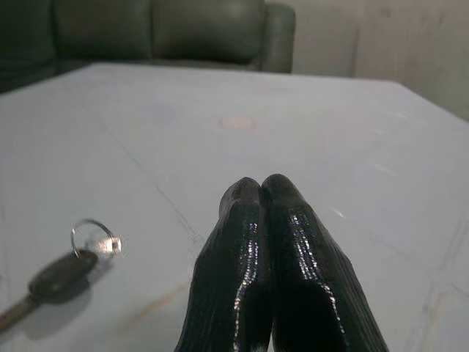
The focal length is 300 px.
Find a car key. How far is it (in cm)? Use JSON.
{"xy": [61, 281], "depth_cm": 15.5}
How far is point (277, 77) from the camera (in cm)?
78.3
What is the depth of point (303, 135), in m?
0.405
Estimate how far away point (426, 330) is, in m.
0.155
